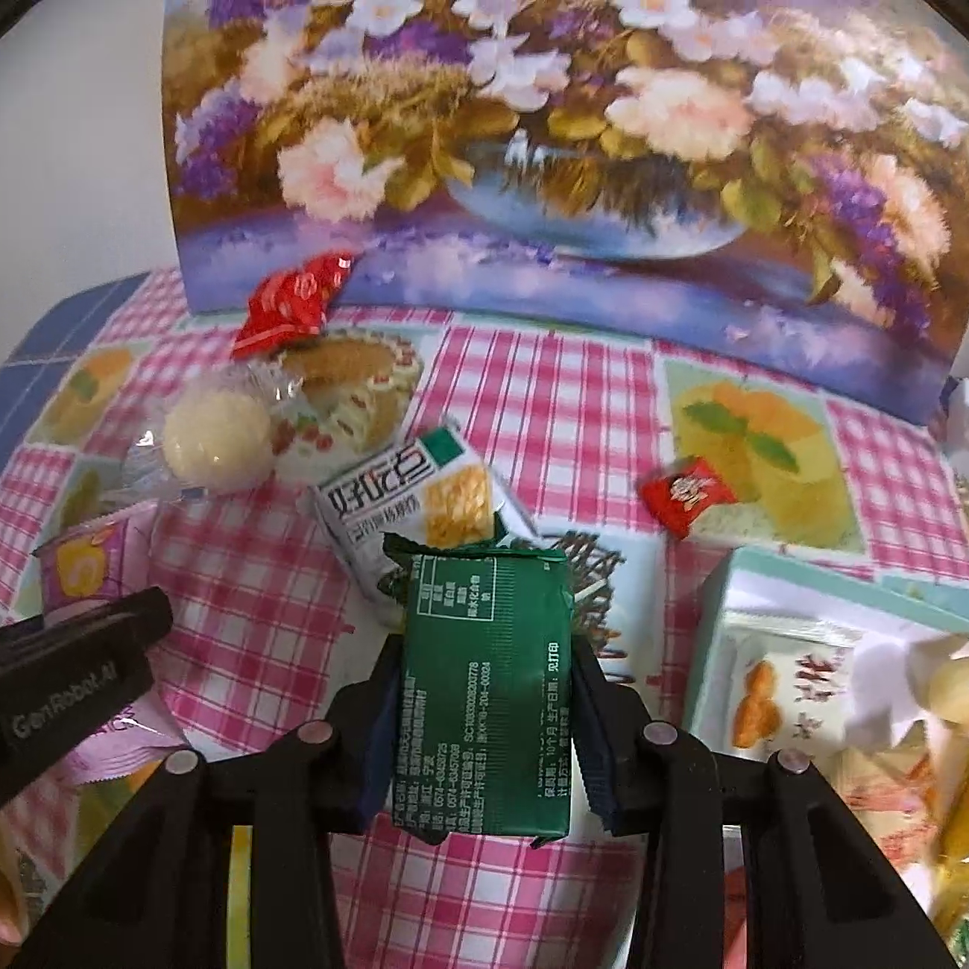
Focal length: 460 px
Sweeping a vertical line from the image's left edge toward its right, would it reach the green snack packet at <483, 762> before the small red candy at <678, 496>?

yes

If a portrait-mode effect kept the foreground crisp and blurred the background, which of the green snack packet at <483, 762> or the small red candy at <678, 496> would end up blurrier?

the small red candy

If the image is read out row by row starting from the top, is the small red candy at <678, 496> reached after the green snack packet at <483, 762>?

no

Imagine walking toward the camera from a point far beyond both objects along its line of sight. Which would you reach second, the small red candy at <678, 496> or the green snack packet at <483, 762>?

the green snack packet

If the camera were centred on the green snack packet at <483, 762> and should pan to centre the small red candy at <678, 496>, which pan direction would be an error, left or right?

left

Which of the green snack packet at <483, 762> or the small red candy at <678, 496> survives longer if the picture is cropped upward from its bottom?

the small red candy

